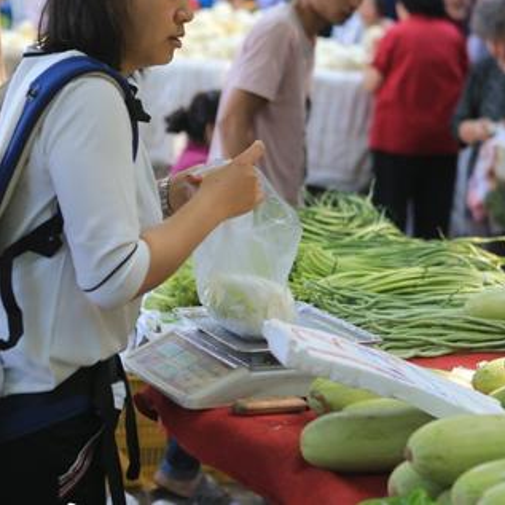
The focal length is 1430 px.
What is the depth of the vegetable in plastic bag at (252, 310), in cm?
315.0
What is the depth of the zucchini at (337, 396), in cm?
287.9
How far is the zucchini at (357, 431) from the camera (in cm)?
265.8
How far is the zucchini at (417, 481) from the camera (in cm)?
242.0
